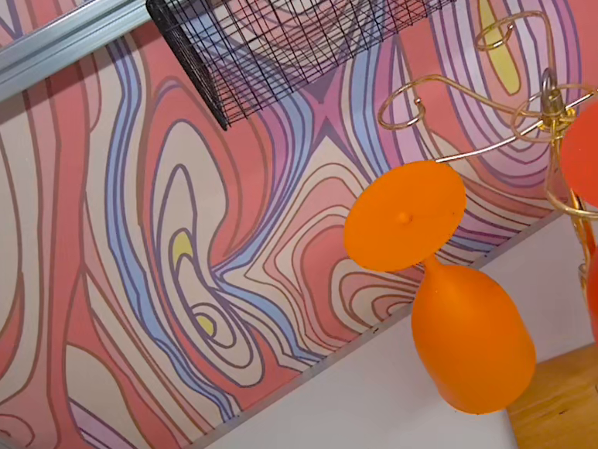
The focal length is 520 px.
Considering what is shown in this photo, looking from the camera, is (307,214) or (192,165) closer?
(192,165)

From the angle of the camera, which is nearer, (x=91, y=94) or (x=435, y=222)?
(x=435, y=222)

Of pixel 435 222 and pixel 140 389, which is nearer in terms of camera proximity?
pixel 435 222

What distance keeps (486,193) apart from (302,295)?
0.943 ft

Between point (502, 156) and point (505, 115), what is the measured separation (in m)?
0.05

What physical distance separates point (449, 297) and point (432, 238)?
0.07 metres

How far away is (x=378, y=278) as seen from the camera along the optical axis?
0.72 meters

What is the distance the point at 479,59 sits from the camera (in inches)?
24.59

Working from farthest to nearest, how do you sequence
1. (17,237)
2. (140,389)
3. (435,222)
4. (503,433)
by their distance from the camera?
1. (140,389)
2. (17,237)
3. (503,433)
4. (435,222)

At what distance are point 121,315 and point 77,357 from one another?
69mm

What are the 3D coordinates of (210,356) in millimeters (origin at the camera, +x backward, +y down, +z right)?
(-713, 164, -109)

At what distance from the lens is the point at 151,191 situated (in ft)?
2.02

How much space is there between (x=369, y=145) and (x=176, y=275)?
0.27 m

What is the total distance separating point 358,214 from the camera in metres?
0.31

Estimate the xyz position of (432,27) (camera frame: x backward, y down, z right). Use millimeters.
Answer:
(-599, -213, 158)

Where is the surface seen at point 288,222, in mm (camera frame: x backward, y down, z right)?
(-661, -1, -7)

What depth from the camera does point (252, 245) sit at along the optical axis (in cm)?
66.4

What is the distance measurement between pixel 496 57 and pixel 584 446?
0.44m

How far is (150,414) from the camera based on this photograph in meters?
0.73

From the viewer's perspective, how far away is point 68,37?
1.703ft

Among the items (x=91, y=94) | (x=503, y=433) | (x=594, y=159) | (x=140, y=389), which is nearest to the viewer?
(x=594, y=159)

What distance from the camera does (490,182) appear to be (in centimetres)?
69.2

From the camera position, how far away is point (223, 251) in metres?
0.66
